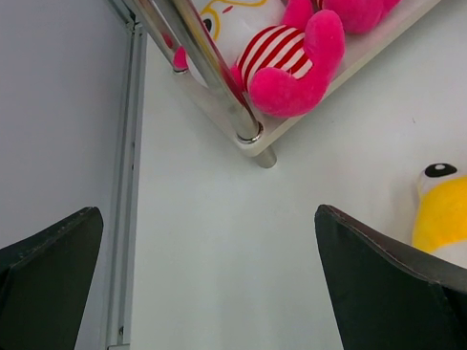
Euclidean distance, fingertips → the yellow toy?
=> Approximately 9.0 inches
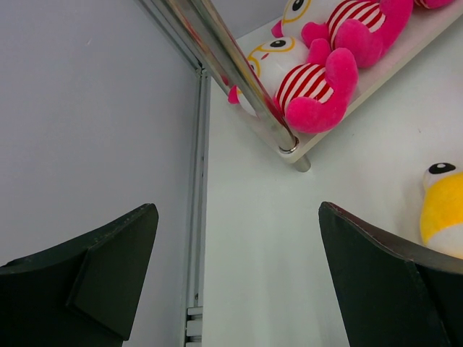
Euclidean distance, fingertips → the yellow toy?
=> Approximately 9.3 inches
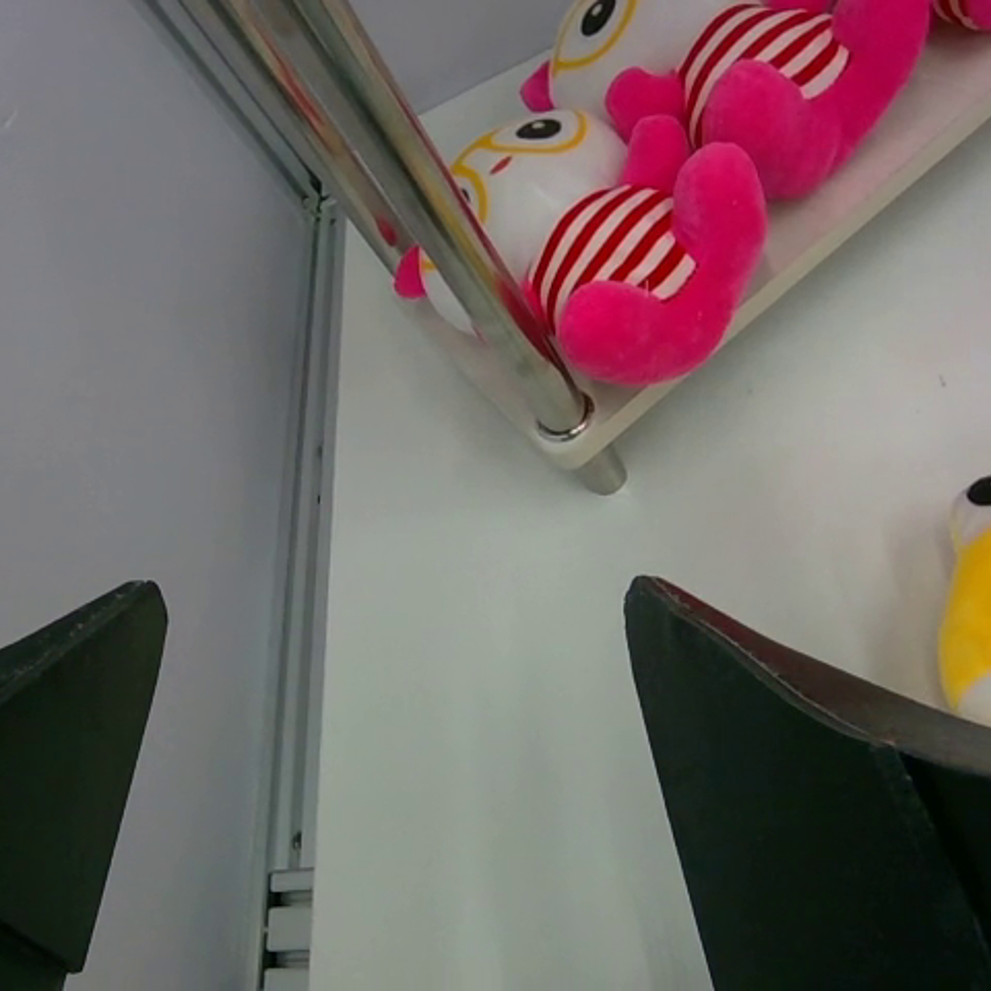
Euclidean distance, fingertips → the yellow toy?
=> Approximately 9.7 inches
